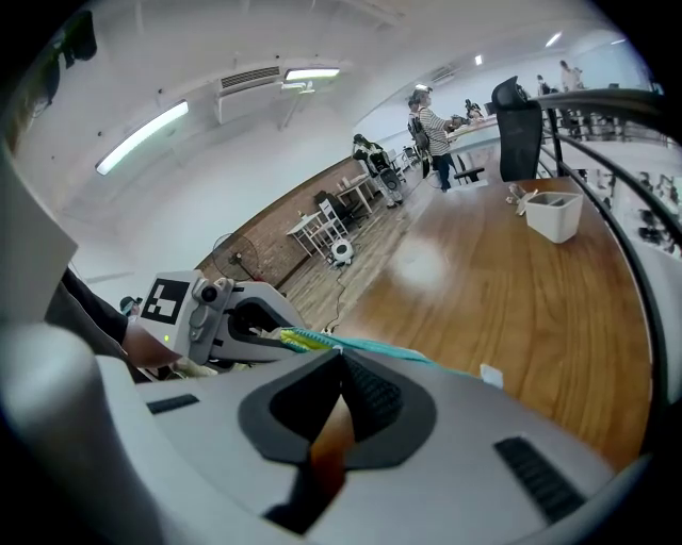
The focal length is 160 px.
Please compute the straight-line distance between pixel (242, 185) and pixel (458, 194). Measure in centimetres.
338.0 cm
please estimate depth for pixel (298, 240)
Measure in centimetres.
341.5 cm
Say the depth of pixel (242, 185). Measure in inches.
102.0 in
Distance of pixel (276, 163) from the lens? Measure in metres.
2.876 m
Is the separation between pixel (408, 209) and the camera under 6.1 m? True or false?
True
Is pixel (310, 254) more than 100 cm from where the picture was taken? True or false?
True
